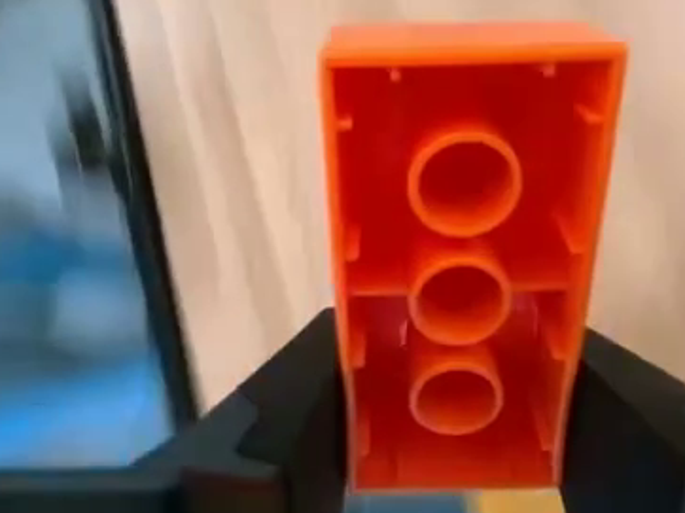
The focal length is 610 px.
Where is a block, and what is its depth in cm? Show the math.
Location: (472, 250)
Endpoints: (332, 257), (595, 257)
Size in the image = 595 - 332 = 263 px
Real size: about 3.2 cm
Depth = focal length * real size / size in the image = 610 * 3.2 / 263 = 7.4 cm
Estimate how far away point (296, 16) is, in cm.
43.8
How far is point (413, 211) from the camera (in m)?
0.078
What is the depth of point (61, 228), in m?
0.524
